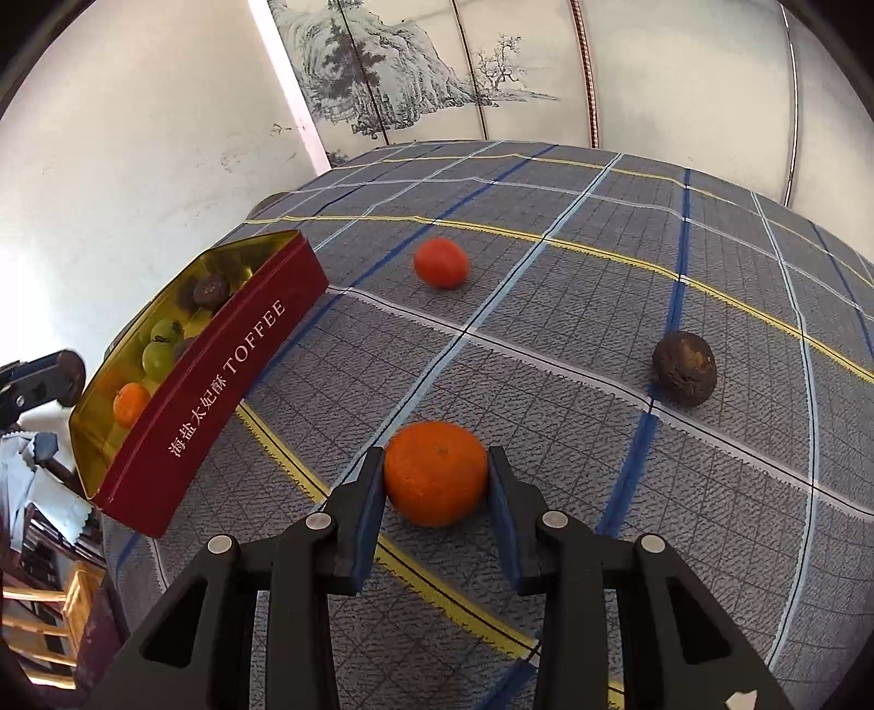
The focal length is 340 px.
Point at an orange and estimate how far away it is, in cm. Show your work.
Position in the image: (435, 467)
Endpoints: (384, 474), (488, 474)
Size in pixels = 488 − 384 = 104 px
Physical size ≈ 3.4 cm
Distance from the camera = focal length × physical size / size in pixels = 340 × 3.4 / 104 = 11.1 cm
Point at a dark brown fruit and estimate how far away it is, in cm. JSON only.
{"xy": [684, 363], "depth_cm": 11.2}
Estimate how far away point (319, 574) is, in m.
0.063
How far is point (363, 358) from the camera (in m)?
0.186
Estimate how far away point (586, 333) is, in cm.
16.1
